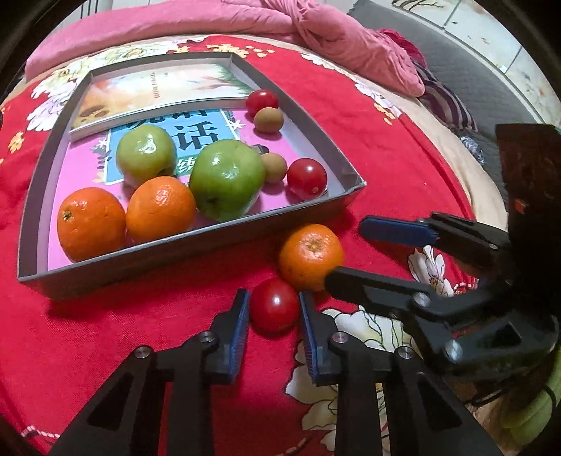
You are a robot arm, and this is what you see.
Q1. The small red tomato at pixel <273, 304> is how far from the camera? Give it in cm. A rough figure will do. Tell me briefly.
A1. Roughly 11 centimetres from the viewpoint.

Q2. What's the range from the camera to the spot at <308, 246>? Give it in cm. A rough figure will do. Tell me briefly.
A2. Estimated at 12 centimetres.

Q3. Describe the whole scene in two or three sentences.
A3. A rectangular tray holding several round, fruit-like items sits on a patterned cloth with flowers. Outside the tray, a black gripper reaches in from the lower right, with two more round items near its fingers. Pink fabric and other soft material lie in the background.

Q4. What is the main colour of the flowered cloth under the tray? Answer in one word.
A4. Red

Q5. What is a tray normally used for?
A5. Holding and carrying things

